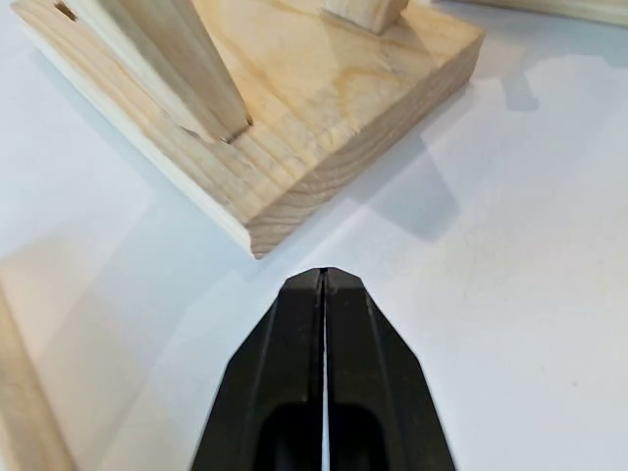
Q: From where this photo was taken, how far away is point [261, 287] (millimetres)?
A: 123 millimetres
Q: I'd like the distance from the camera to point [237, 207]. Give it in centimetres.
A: 11 centimetres
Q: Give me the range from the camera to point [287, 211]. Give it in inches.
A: 5 inches
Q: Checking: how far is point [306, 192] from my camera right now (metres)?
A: 0.12 metres
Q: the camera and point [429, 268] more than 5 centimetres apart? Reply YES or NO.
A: YES
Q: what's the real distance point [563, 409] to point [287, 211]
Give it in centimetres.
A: 12 centimetres
